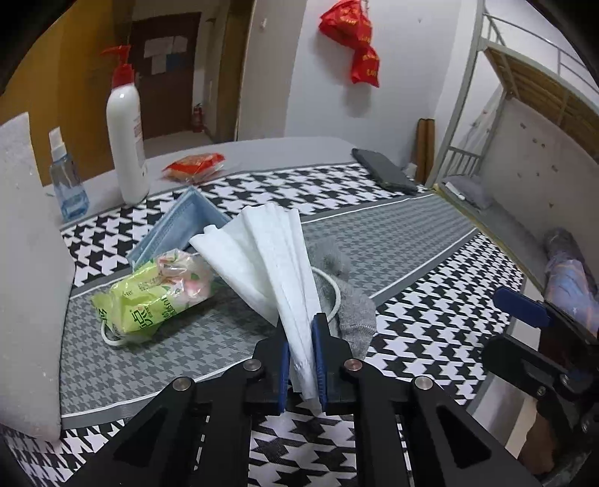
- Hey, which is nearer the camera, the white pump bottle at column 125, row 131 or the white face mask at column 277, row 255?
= white face mask
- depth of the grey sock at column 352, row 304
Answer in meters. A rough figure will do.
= 0.14
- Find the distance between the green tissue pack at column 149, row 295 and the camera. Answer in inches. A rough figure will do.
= 5
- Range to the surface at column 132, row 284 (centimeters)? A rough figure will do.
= 12
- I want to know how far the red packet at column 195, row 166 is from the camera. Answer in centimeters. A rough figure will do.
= 26
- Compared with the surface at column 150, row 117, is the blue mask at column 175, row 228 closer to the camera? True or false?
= true
